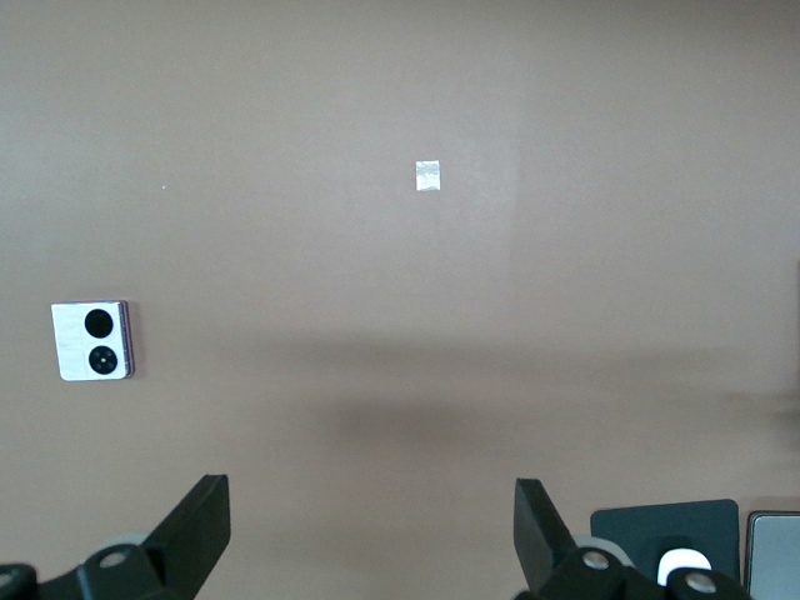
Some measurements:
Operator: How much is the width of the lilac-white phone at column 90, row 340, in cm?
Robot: 7.8 centimetres.
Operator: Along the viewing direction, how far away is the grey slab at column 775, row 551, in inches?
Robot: 20.8 inches.
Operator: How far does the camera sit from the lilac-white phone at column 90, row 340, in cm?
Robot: 51.4 centimetres.
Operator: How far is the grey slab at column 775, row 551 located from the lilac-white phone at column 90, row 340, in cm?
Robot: 77.8 centimetres.
